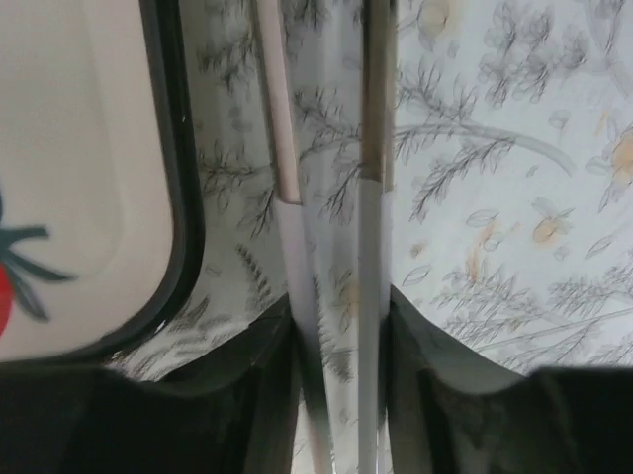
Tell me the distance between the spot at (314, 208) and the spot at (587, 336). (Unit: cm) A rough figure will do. Roughly 14 cm.
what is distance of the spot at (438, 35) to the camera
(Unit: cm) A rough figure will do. Roughly 13 cm.
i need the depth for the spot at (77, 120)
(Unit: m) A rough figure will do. Roughly 0.12 m.
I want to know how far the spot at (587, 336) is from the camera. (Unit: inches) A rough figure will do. Roughly 7 in.
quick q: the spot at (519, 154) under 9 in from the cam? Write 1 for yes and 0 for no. 1
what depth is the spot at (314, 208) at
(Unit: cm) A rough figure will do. Roughly 14 cm.
